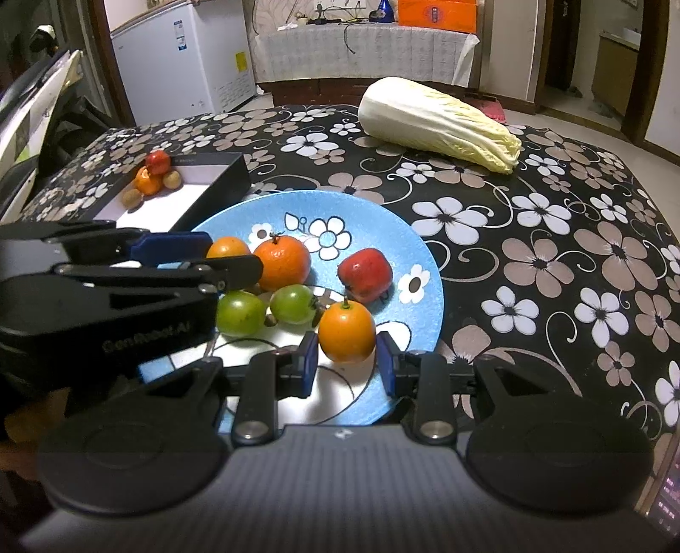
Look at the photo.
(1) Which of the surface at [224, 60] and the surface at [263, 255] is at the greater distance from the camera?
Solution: the surface at [224, 60]
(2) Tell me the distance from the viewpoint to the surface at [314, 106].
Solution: 0.51 m
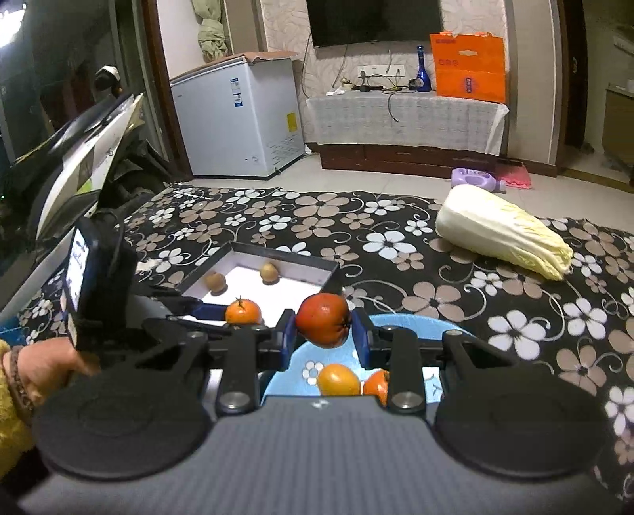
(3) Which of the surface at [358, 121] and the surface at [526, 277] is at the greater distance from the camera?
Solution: the surface at [358, 121]
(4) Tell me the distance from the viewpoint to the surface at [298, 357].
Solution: 0.24 m
